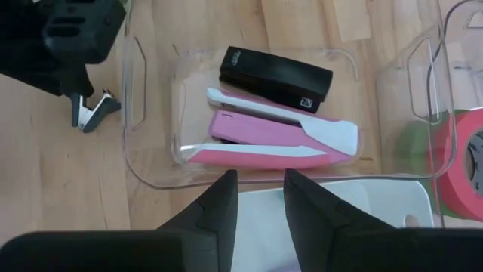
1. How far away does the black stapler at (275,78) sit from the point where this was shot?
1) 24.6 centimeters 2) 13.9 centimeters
1
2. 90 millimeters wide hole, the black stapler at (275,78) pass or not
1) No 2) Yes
2
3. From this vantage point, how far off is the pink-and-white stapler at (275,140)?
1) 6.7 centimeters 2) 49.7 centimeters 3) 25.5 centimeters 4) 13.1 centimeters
3
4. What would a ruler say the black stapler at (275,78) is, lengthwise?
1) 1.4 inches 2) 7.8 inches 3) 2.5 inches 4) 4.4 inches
4
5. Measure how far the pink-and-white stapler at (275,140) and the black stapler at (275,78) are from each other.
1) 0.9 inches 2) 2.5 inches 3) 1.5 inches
2
